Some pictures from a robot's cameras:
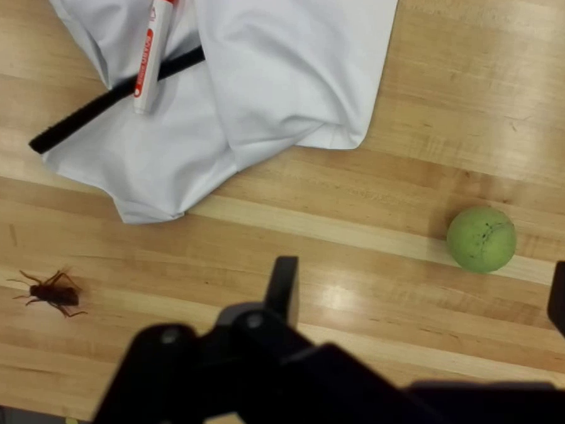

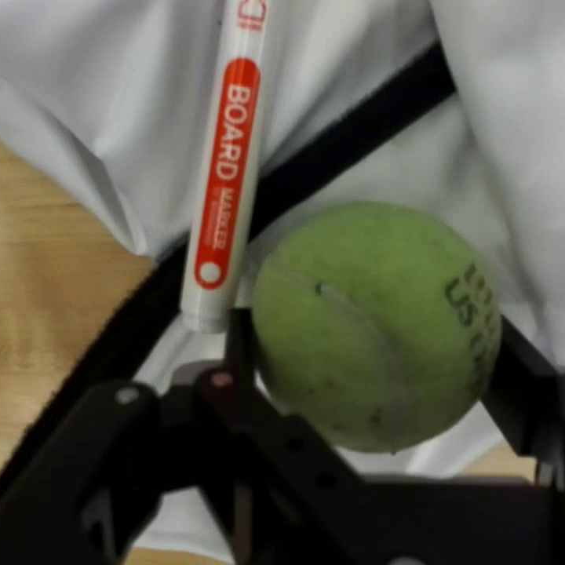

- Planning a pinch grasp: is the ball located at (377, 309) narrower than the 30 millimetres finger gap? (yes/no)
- No.
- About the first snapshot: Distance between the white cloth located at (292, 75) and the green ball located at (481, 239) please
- 226 millimetres.
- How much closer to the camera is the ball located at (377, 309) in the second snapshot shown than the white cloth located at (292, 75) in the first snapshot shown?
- 285 millimetres.
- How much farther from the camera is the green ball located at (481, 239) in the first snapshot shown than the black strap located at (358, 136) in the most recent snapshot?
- 272 millimetres.
